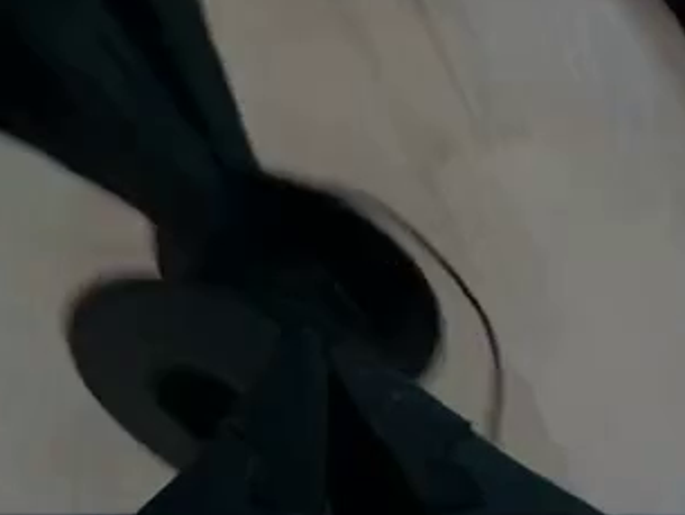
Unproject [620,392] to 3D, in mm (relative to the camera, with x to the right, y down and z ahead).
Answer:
(92, 45, 260)

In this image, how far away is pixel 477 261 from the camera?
27.0 centimetres

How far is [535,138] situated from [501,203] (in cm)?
3.3

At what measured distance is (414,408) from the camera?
0.08 m

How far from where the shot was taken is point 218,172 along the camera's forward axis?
5.28 inches

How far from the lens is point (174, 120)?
127 mm

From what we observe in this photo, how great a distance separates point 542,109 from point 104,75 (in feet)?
0.72

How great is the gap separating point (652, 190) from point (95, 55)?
0.24 m

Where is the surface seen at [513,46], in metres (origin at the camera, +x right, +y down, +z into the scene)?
(0.069, -0.087, 0.308)

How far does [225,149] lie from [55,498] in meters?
0.14

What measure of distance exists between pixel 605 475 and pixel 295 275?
0.16m

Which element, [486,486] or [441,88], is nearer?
[486,486]

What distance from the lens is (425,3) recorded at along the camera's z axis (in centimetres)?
31.0

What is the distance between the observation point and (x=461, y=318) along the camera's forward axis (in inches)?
10.30

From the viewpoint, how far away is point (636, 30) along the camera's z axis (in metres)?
0.32

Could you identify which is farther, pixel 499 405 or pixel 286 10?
pixel 286 10

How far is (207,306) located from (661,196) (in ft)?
0.71

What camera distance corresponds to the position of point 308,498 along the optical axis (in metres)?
0.06

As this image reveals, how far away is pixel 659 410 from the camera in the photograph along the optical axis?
260 mm

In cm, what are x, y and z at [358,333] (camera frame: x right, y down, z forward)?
(0.2, 1.4, 13.7)

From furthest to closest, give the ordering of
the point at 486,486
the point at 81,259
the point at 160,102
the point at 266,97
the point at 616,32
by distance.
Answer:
the point at 616,32 → the point at 266,97 → the point at 81,259 → the point at 160,102 → the point at 486,486

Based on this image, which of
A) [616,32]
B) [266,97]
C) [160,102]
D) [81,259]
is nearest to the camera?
[160,102]

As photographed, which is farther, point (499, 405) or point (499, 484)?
point (499, 405)
